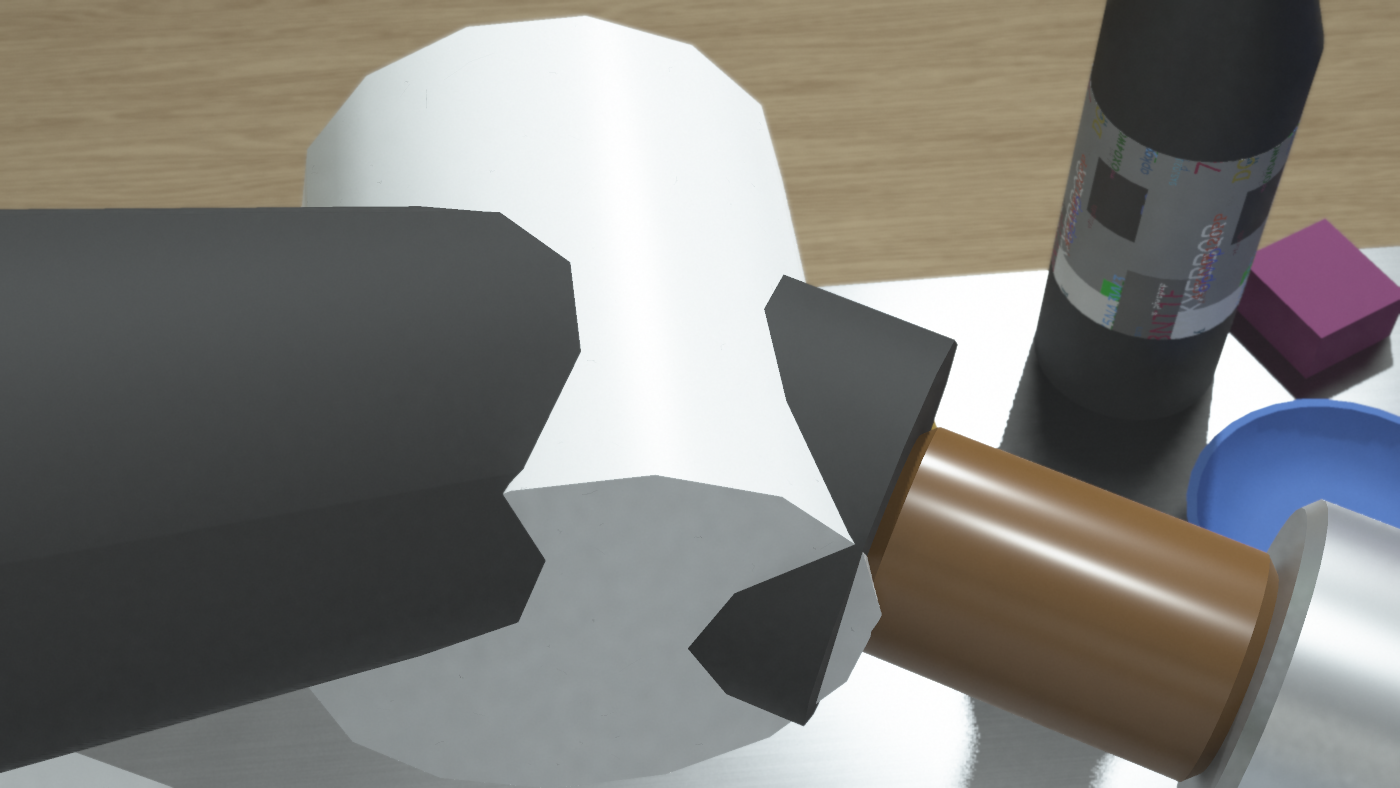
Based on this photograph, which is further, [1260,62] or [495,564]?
[1260,62]

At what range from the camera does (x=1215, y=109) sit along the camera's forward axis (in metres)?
0.52

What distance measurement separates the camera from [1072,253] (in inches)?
23.42

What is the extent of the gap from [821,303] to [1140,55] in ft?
0.61

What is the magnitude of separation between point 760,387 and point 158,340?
11.8 centimetres

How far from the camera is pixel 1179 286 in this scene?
0.58 meters

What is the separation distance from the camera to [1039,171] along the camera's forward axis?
5.607ft

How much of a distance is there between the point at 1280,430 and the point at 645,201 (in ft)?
1.00

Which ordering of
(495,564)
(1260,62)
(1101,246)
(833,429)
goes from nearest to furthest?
(495,564) < (833,429) < (1260,62) < (1101,246)

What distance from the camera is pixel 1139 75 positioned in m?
0.53

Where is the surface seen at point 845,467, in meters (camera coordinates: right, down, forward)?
(0.027, 0.013, 0.358)

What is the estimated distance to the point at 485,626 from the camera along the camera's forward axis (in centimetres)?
35.1

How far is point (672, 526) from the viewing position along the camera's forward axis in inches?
13.51

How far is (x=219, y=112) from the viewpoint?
1.75m

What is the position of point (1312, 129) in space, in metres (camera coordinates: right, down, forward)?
(0.544, -0.235, 1.744)

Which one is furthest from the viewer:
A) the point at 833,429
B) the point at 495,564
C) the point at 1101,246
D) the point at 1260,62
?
the point at 1101,246

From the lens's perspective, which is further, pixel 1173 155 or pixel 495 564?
pixel 1173 155

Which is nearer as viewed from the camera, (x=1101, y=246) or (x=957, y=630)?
(x=957, y=630)

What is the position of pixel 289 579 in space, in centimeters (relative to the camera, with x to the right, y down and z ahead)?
(-6.1, 2.8, 29.3)

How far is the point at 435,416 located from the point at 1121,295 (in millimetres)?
322

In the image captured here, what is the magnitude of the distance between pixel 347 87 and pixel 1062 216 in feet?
4.15

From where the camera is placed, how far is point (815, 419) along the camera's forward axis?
361mm

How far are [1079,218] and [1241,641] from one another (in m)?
0.24
